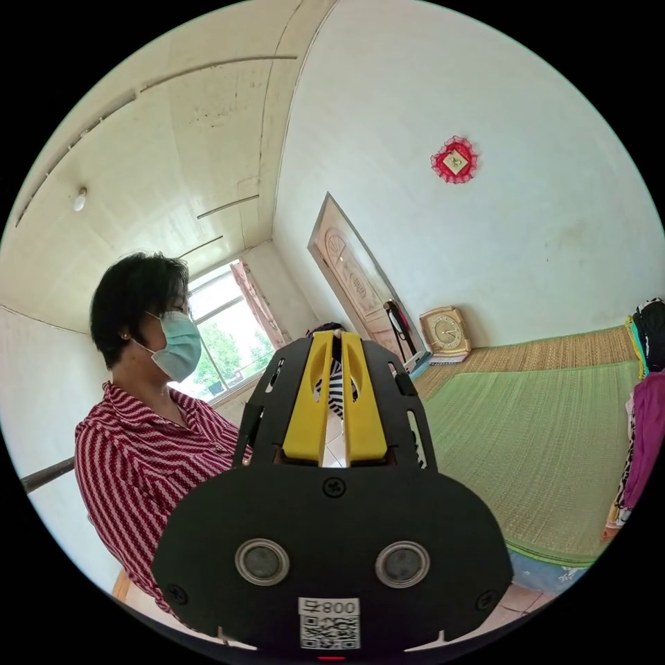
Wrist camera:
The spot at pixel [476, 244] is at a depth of 0.90m.
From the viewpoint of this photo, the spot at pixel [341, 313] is 2.90m away.
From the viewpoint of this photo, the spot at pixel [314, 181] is 1.73m away.
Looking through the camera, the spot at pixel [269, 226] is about 3.18m away.
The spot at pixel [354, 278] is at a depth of 2.26m.
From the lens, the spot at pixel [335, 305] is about 2.95m away.
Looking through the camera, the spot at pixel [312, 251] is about 2.67m away.
